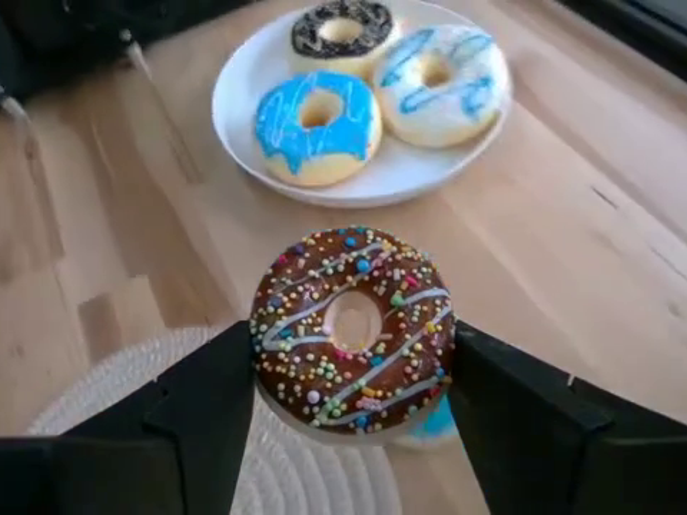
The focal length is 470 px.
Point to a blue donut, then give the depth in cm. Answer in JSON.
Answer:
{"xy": [317, 126], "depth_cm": 28.7}

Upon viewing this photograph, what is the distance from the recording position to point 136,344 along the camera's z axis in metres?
0.244

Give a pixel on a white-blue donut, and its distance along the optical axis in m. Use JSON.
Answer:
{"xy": [444, 83], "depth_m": 0.289}

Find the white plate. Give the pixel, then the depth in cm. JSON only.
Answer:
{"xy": [242, 132], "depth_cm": 30.6}

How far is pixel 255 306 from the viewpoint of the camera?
0.103 meters

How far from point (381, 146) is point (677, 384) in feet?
0.650

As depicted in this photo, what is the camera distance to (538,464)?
7.1 cm

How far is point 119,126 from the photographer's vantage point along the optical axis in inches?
13.60

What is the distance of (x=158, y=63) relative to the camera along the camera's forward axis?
0.383 meters

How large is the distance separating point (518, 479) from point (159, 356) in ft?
0.668

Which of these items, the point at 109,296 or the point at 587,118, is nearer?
the point at 109,296

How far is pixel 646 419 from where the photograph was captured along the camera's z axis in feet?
0.213

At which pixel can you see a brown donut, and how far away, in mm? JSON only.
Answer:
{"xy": [341, 27], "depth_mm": 332}

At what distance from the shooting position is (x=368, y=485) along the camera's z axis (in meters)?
0.201

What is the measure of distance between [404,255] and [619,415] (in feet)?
0.172

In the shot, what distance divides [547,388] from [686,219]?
25.2cm

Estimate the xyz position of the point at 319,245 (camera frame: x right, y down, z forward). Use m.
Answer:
(-0.006, -0.003, 0.108)

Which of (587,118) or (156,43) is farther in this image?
(156,43)

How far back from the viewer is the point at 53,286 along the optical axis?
0.275 m

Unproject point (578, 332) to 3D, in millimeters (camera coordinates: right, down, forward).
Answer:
(116, 37, 237)

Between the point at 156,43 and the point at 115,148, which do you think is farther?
the point at 156,43
